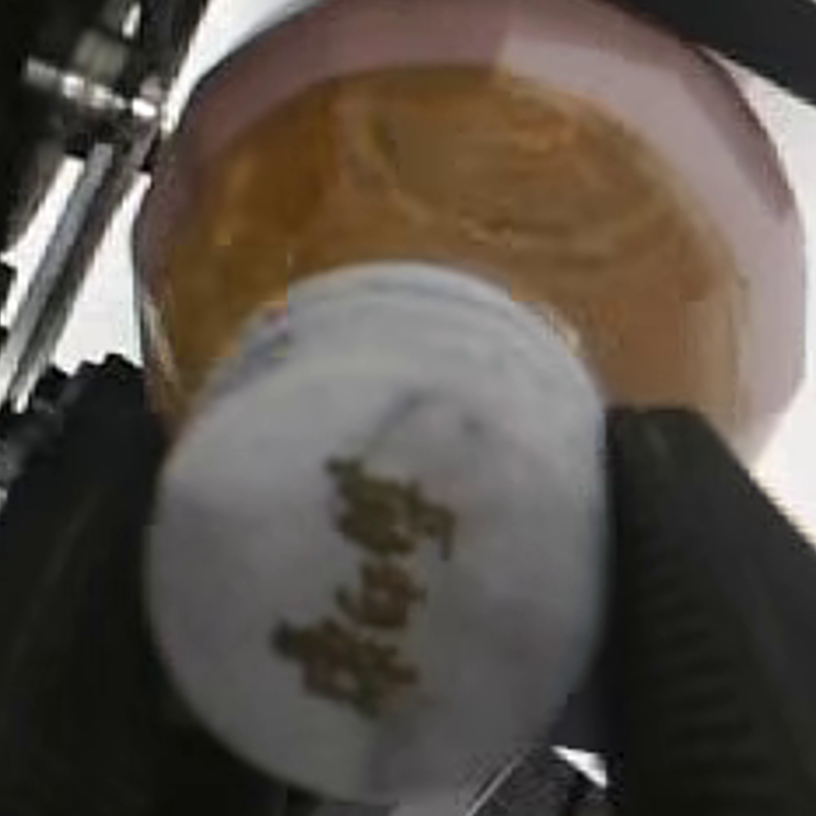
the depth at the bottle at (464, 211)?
13.5 centimeters
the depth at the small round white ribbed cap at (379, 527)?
10.2 centimeters
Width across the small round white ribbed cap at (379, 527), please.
2.7 centimeters
